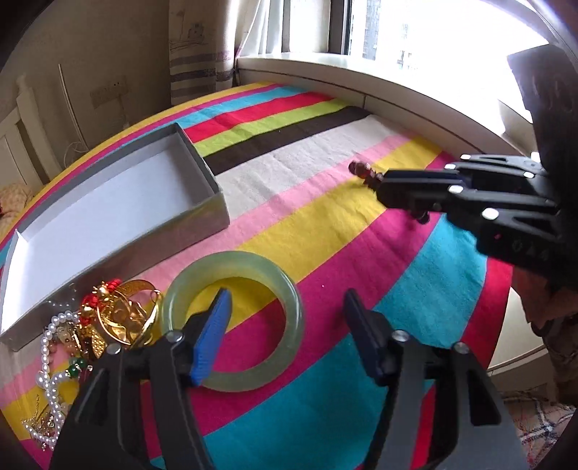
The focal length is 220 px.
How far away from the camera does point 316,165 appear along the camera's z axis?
0.682 feet

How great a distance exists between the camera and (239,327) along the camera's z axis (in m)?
0.115

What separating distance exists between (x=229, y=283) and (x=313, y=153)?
160mm

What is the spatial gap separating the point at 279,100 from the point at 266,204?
10.80 inches

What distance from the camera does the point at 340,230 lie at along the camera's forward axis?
0.519 ft

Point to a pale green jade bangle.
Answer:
[235,262]

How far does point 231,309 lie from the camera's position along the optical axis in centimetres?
11.7

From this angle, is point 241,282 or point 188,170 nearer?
point 241,282

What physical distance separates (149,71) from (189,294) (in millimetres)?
1072

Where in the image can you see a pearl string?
[47, 362]

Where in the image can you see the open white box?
[202,159]

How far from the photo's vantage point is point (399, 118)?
0.957ft

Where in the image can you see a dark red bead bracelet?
(356, 168)

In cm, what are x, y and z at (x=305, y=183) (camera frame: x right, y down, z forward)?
(1.4, -4.7, 19.0)

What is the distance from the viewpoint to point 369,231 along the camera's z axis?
0.520ft

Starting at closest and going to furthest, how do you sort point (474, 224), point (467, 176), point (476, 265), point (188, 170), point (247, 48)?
1. point (474, 224)
2. point (467, 176)
3. point (476, 265)
4. point (188, 170)
5. point (247, 48)

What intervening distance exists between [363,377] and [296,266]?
7.9 cm

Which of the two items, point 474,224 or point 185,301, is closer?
point 474,224

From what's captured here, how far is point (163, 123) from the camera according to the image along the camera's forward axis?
302 millimetres

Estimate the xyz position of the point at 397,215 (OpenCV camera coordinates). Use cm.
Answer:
(9.0, -1.9, 16.9)

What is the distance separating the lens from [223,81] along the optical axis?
46.9 centimetres
